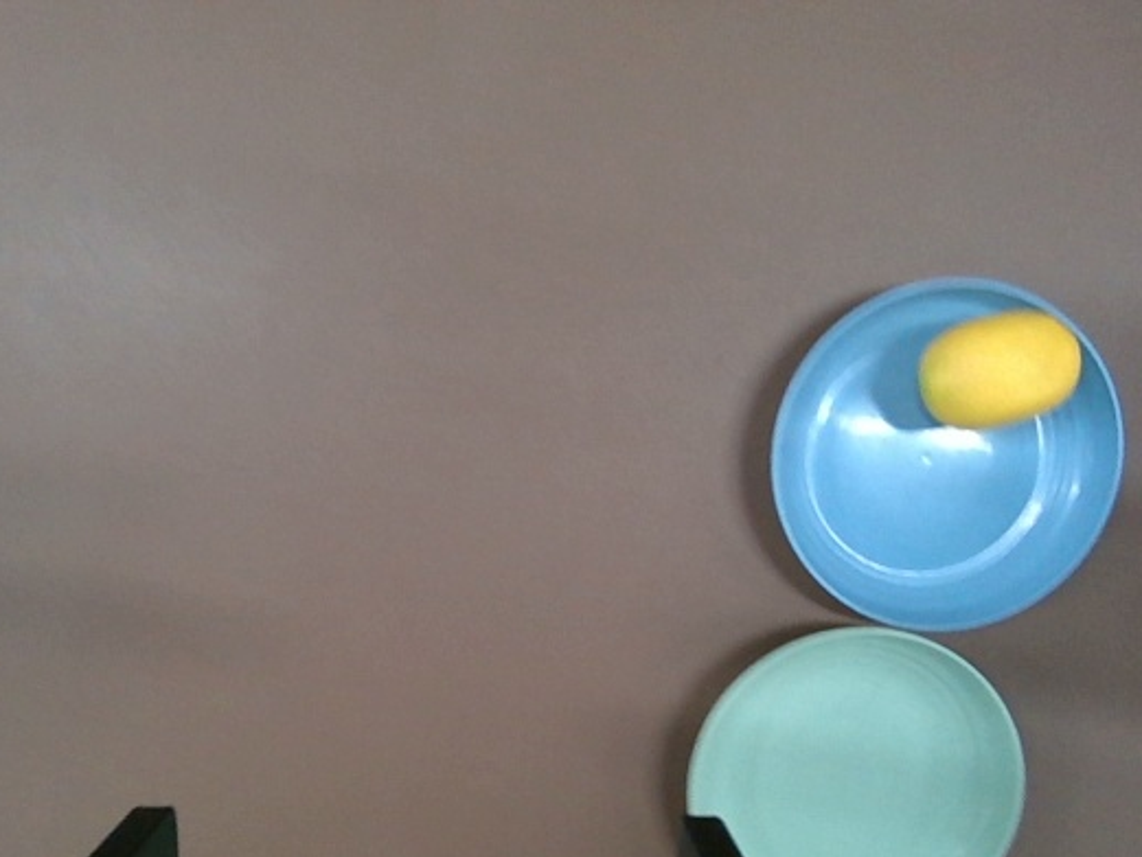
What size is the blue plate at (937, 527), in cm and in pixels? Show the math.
Real size ≈ 19.9 cm
Edges: (948, 279), (948, 630)
Size in the image = 630 − 279 = 351 px
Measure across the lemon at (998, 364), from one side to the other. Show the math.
Real size ≈ 5.8 cm
Edges: (987, 316), (1013, 422)
Size in the image = √((1013 − 987)² + (422 − 316)²) = 109 px
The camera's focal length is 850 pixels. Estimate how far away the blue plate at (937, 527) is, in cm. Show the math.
Depth = focal length × real size / size in the image = 850 × 19.9 / 351 = 48.2 cm
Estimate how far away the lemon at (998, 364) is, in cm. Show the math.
Depth = focal length × real size / size in the image = 850 × 5.8 / 109 = 45.2 cm
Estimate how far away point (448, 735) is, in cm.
52.2
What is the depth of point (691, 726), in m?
0.52
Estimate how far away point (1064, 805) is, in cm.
52.3
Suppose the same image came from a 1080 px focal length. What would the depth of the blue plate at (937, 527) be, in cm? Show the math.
Depth = focal length × real size / size in the image = 1080 × 19.9 / 351 = 61.2 cm
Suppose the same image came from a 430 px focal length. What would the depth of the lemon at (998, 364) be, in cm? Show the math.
Depth = focal length × real size / size in the image = 430 × 5.8 / 109 = 22.9 cm
